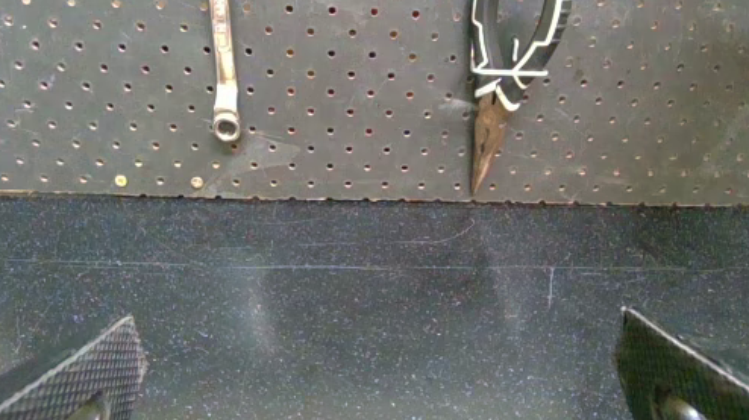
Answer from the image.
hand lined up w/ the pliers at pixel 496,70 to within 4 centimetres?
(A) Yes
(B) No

(B)

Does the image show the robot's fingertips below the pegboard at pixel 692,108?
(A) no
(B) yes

(B)

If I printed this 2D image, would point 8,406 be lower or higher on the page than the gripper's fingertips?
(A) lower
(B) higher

(A)

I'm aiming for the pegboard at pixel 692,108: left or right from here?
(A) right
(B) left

(A)

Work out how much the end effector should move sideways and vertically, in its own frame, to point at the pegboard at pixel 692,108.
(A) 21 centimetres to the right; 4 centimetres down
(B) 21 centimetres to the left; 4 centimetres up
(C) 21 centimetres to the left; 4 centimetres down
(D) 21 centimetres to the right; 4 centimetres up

(A)

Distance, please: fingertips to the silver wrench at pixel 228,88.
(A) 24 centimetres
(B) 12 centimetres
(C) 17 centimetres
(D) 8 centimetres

(A)

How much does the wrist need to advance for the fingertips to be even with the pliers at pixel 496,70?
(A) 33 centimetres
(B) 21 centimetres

(B)

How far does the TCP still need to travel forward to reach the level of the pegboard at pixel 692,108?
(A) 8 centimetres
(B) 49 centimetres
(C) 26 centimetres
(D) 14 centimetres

(C)

